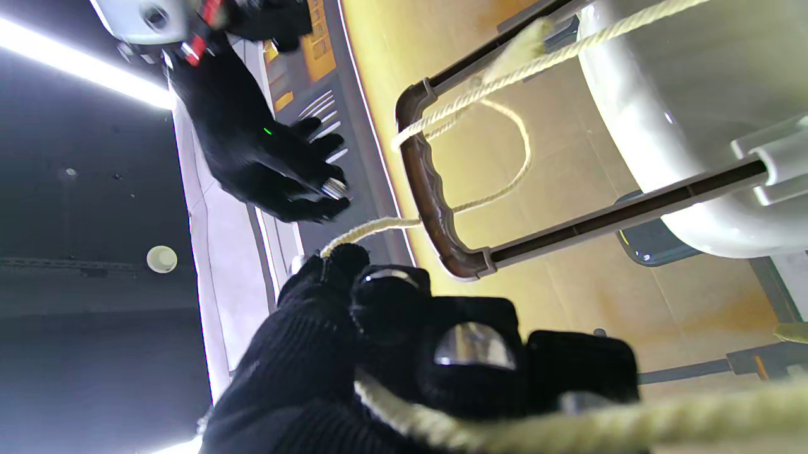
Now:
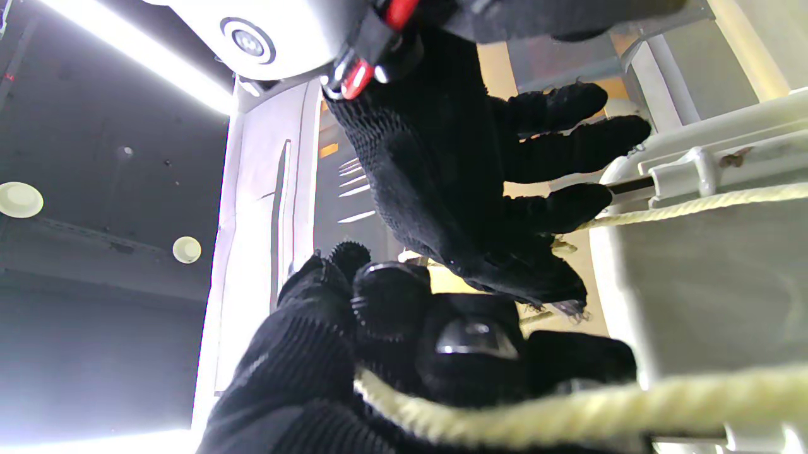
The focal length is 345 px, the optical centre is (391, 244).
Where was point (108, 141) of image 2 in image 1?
[47, 166]
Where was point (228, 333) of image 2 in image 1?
[227, 313]
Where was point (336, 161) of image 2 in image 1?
[294, 109]
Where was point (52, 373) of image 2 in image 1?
[57, 411]
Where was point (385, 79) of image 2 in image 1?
out of view
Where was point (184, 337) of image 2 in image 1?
[183, 347]
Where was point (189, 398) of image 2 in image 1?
[205, 404]
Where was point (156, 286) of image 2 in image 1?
[140, 303]
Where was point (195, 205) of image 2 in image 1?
[159, 214]
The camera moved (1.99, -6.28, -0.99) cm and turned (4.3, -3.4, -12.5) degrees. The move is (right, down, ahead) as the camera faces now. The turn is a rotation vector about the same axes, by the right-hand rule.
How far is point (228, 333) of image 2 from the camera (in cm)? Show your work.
Match in image 1: (227, 313)
Lens distortion: small
Corrected for the turn = (227, 313) rotated by (-4.3, 3.4, 12.5) degrees = (236, 303)
Parallax in y = 303 - 333 = -30 px
Pixels from centre = 303 - 244 = 59 px
Depth = (focal length * move down - pixels from centre * move ahead) / parallax = (345 * (-6.28) - 59 * (-0.99)) / (-30) = (-2166.6 - (-58.41)) / (-30) = -2108.19 / (-30) = 70.3 cm
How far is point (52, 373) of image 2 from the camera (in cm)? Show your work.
Match in image 1: (57, 411)
Lens distortion: too large to triangulate
Estimated depth ~ 143.9 cm
